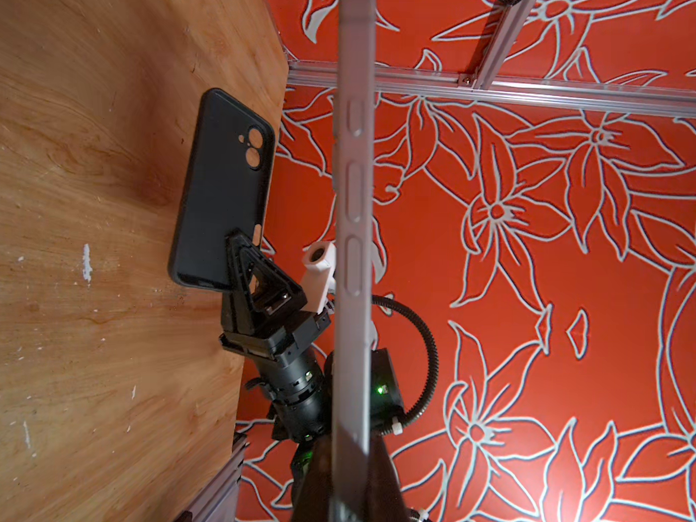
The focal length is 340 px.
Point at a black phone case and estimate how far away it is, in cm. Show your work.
Pixel: (225, 189)
Edge pixels: (206, 289), (243, 104)
Span in pixels = sqrt((243 - 206)**2 + (289 - 104)**2) = 189 px
True span ~ 15.0 cm
Depth = focal length * true span / span in pixels = 340 * 15.0 / 189 = 27.0 cm
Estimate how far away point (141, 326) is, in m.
0.337
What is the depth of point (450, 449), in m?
0.652
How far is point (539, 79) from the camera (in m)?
0.672
